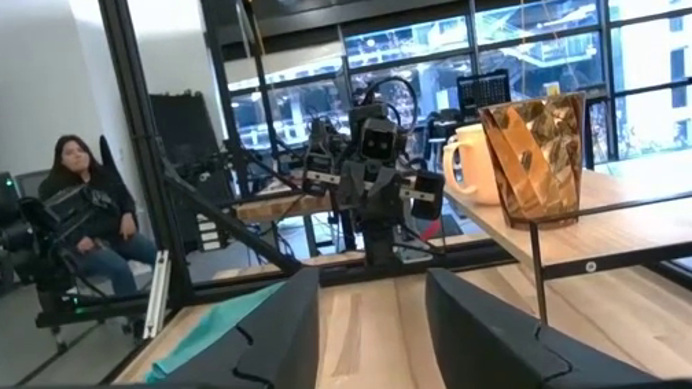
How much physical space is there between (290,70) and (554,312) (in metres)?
4.270

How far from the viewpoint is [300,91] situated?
14.601 feet

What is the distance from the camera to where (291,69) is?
4.504 m

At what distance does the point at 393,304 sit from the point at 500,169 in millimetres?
313

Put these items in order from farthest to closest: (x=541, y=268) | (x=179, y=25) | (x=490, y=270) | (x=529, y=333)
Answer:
1. (x=179, y=25)
2. (x=490, y=270)
3. (x=541, y=268)
4. (x=529, y=333)

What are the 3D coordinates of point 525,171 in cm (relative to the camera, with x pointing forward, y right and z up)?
(38.9, 15.5, 2.0)

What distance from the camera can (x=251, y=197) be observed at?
1958 millimetres

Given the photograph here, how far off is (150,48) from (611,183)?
3.912m

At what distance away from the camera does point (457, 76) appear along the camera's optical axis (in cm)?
437.6

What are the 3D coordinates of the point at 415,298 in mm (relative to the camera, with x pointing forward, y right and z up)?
(654, 102, -154)

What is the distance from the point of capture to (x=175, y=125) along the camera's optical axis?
3.254m

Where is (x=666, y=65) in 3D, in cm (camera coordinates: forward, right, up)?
(408.6, 290.2, 116.6)

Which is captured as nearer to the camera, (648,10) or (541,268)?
(541,268)

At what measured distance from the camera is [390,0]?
14.121 ft

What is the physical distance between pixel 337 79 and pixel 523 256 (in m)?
4.244

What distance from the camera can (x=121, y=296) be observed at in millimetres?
806

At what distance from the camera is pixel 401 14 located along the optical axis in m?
4.319

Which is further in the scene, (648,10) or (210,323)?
(648,10)

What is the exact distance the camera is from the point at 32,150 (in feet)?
11.143

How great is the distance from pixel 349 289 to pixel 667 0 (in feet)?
15.538

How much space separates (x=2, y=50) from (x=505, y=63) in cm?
422.2

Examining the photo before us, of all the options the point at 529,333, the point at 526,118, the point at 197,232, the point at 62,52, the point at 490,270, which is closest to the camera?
the point at 529,333

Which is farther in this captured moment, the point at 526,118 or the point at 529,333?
the point at 526,118
